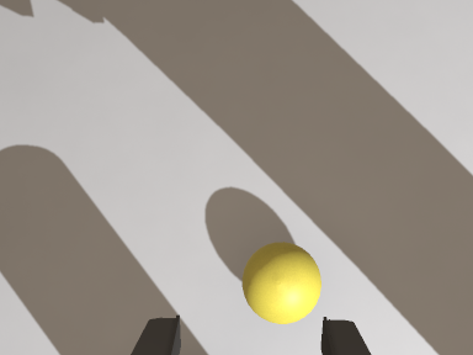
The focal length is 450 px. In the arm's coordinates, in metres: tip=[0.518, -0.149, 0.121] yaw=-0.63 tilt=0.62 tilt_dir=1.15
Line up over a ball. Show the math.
Ball: pixel (281, 282)
Where the gripper would land if lowered straight down: (282, 303)
Gap right in the picture: about 0.000 m
Gap up in the picture: about 0.010 m
Picture right, in the arm's axes = (cos(yaw), sin(yaw)) = (cos(-0.63), sin(-0.63)) = (0.808, -0.589)
Picture up, in the arm's axes = (-sin(yaw), cos(yaw)) = (0.589, 0.808)
Move = gap right * picture right + gap up * picture up = 0.000 * (0.808, -0.589) + 0.010 * (0.589, 0.808) = (0.006, 0.008) m
Target = tip + move = (0.518, -0.149) + (0.006, 0.008) = (0.524, -0.141) m
Distance to move = sqrt(0.006^2 + 0.008^2) = 0.010 m
Lined up already (within 0.02 m)? 0.010 < 0.02, so yes
